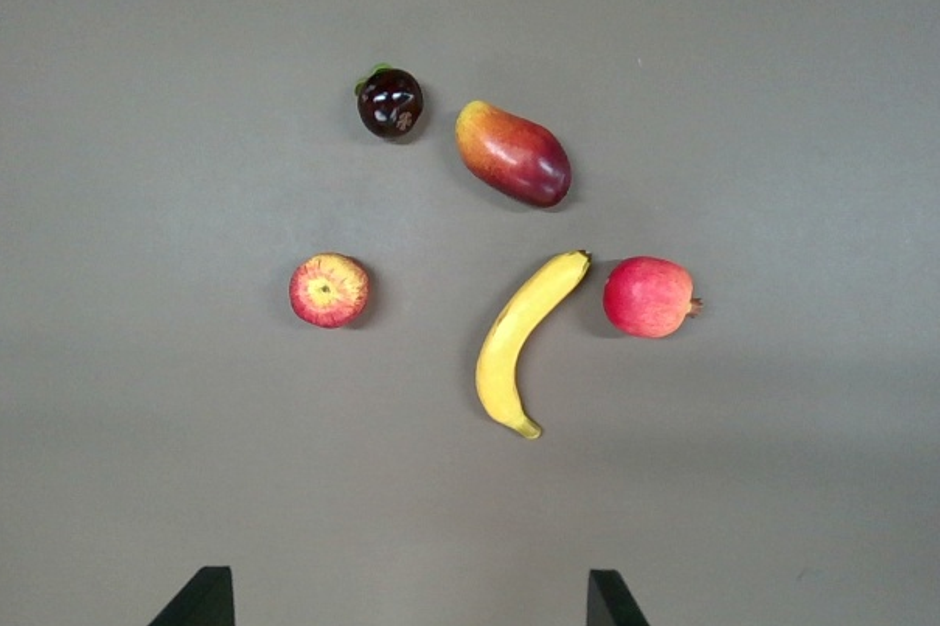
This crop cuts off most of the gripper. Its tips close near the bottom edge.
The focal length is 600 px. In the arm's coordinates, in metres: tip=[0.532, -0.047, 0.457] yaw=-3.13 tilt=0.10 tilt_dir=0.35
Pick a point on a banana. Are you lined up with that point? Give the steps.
Banana: pixel (564, 269)
Spot straight below the gripper: (477, 384)
Offset right in the image: about 0.083 m
Offset up in the image: about 0.108 m
Image right, in the arm's axes = (cos(yaw), sin(yaw)) = (cos(-3.13), sin(-3.13)) = (-1.000, -0.012)
Image up, in the arm's axes = (-sin(yaw), cos(yaw)) = (0.012, -1.000)
Move = offset right * image right + offset up * image up = 0.083 * (-1.000, -0.012) + 0.108 * (0.012, -1.000) = (-0.082, -0.109) m
Target = tip + move = (0.532, -0.047) + (-0.082, -0.109) = (0.450, -0.156) m
Length of the move = sqrt((-0.082)^2 + (-0.109)^2) = 0.136 m
Lined up (within 0.02 m)? 0.136 >= 0.02, so no
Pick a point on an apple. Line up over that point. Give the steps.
Apple: pixel (330, 285)
Spot straight below the gripper: (477, 384)
Offset right in the image: about -0.133 m
Offset up in the image: about 0.098 m
Image right, in the arm's axes = (cos(yaw), sin(yaw)) = (cos(-3.13), sin(-3.13)) = (-1.000, -0.012)
Image up, in the arm's axes = (-sin(yaw), cos(yaw)) = (0.012, -1.000)
Move = offset right * image right + offset up * image up = -0.133 * (-1.000, -0.012) + 0.098 * (0.012, -1.000) = (0.134, -0.096) m
Target = tip + move = (0.532, -0.047) + (0.134, -0.096) = (0.666, -0.143) m
Length of the move = sqrt(0.134^2 + (-0.096)^2) = 0.165 m
Lined up already (within 0.02 m)? 0.165 >= 0.02, so no
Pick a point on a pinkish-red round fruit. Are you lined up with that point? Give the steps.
Pinkish-red round fruit: pixel (648, 300)
Spot straight below the gripper: (477, 384)
Offset right in the image: about 0.153 m
Offset up in the image: about 0.078 m
Image right, in the arm's axes = (cos(yaw), sin(yaw)) = (cos(-3.13), sin(-3.13)) = (-1.000, -0.012)
Image up, in the arm's axes = (-sin(yaw), cos(yaw)) = (0.012, -1.000)
Move = offset right * image right + offset up * image up = 0.153 * (-1.000, -0.012) + 0.078 * (0.012, -1.000) = (-0.152, -0.080) m
Target = tip + move = (0.532, -0.047) + (-0.152, -0.080) = (0.380, -0.127) m
Length of the move = sqrt((-0.152)^2 + (-0.080)^2) = 0.172 m
Lined up (within 0.02 m)? 0.172 >= 0.02, so no
